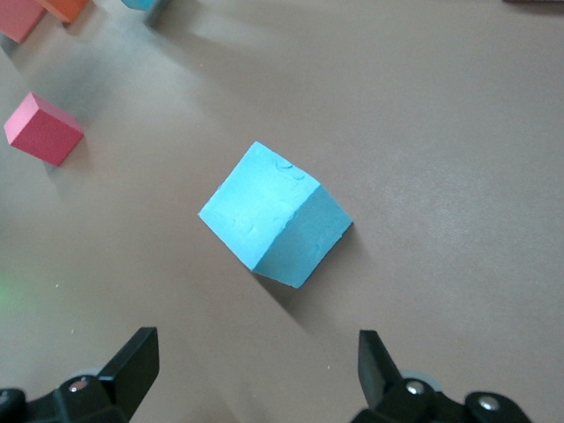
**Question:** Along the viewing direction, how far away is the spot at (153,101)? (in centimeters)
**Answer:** Relative to the camera, the spot at (153,101) sits at a depth of 39.5 cm.

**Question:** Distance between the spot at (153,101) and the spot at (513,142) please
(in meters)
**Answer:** The distance of the spot at (153,101) from the spot at (513,142) is about 0.358 m.

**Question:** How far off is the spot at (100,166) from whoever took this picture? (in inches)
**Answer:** Relative to the camera, the spot at (100,166) sits at a depth of 15.8 in.

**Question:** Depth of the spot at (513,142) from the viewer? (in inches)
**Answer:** Looking through the camera, the spot at (513,142) is about 7.8 in away.

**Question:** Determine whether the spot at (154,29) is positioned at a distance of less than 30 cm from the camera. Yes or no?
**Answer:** No

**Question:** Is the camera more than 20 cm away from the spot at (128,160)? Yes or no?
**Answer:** Yes

